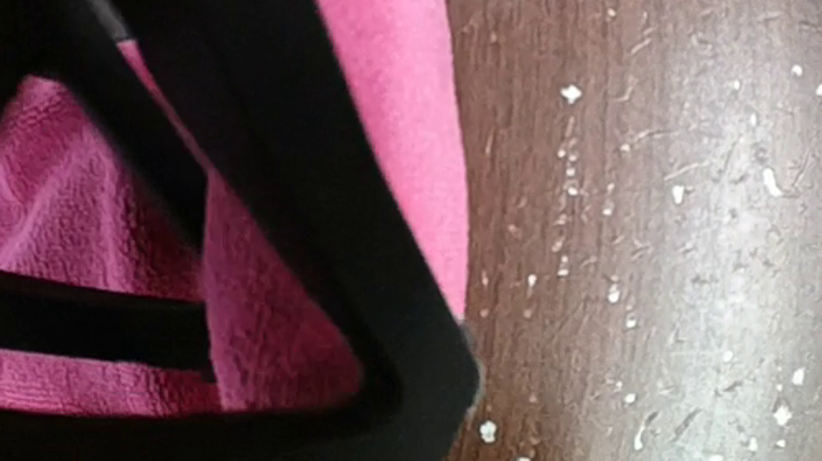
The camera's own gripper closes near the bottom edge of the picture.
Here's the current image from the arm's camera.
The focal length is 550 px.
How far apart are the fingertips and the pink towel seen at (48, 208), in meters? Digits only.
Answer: 0.081
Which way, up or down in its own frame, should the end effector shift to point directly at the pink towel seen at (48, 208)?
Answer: up
